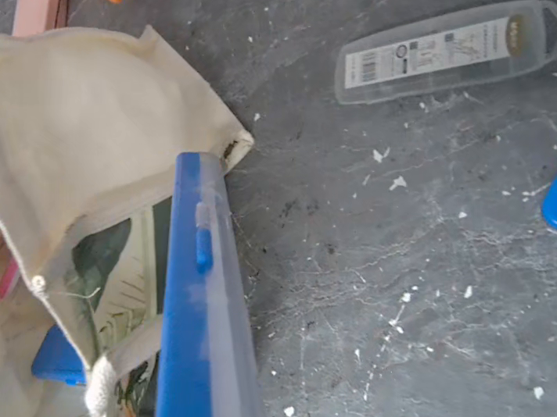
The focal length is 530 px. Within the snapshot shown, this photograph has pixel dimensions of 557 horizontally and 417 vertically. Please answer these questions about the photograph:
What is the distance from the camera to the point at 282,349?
0.392 meters

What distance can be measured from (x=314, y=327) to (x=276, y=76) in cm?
19.5

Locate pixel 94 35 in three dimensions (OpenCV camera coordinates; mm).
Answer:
(-124, -107, 340)

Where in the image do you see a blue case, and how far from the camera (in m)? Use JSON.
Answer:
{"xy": [199, 362], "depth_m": 0.091}

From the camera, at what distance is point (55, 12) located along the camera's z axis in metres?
0.598

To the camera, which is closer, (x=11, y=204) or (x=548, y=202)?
(x=11, y=204)

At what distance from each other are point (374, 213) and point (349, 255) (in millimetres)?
33

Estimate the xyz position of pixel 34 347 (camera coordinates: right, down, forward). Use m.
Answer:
(-0.233, 0.123, 0.469)

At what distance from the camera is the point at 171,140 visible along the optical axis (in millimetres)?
357

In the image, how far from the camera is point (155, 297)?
339 millimetres

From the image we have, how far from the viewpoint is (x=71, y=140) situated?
0.291 metres

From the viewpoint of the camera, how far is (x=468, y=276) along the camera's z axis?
0.342 meters

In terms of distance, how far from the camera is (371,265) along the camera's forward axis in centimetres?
37.2

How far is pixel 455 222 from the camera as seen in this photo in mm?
353

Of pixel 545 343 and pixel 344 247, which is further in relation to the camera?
pixel 344 247

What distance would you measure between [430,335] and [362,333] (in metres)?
0.044

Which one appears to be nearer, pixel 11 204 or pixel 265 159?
pixel 11 204

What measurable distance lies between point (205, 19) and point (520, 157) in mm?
302

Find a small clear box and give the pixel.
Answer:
(453, 50)
